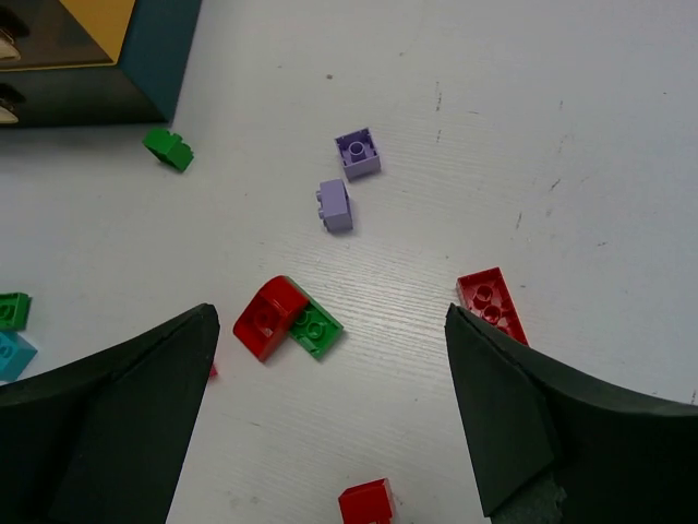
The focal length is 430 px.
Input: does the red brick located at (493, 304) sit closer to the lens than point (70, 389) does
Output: No
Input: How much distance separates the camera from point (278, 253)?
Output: It's roughly 37.0cm from the lens.
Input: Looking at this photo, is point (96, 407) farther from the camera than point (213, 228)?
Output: No
